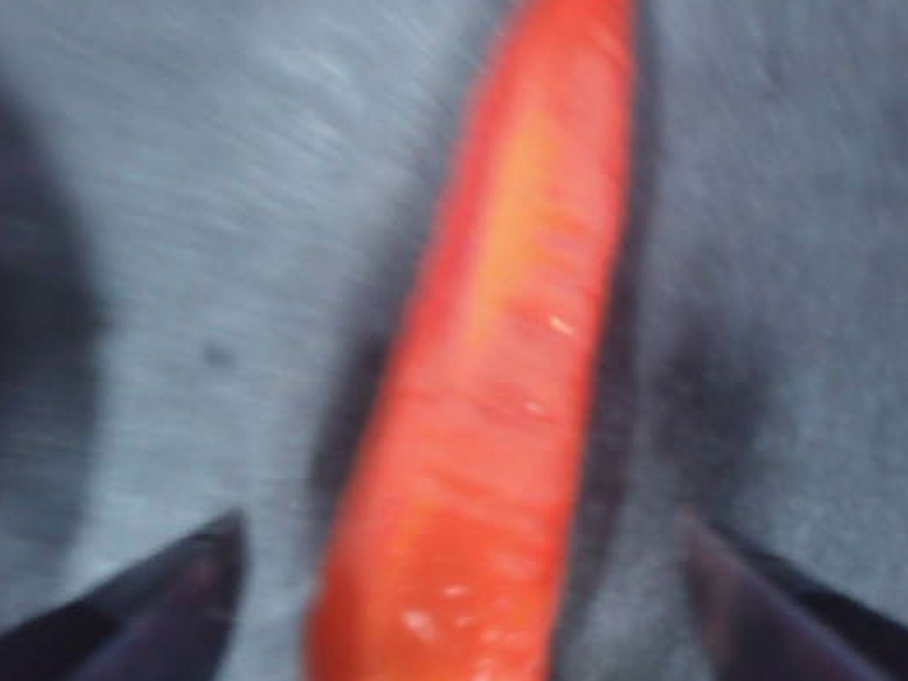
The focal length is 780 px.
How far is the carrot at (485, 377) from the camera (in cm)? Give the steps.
True size ≈ 3.4 cm
Opposite edges: (390, 359), (594, 399)
Size in pixels = sqrt((594 - 390)^2 + (399 - 359)^2) = 208 px
Distance from the camera = focal length * true size / size in pixels = 780 * 3.4 / 208 = 12.8 cm
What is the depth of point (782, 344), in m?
0.140
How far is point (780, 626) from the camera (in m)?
0.111
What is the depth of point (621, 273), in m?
0.145
